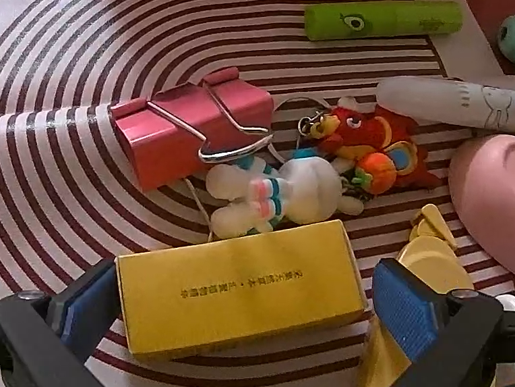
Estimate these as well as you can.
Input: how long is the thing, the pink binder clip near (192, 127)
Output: I'd guess 5.1 cm.
